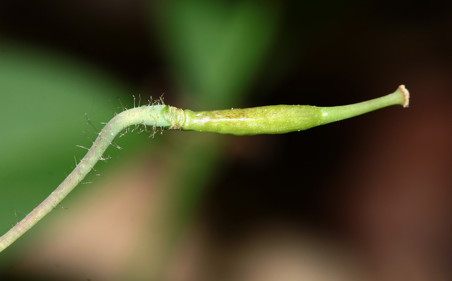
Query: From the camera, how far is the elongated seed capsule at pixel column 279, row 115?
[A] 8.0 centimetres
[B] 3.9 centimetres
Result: B
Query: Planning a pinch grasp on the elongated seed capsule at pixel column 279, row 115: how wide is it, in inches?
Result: 0.1 inches
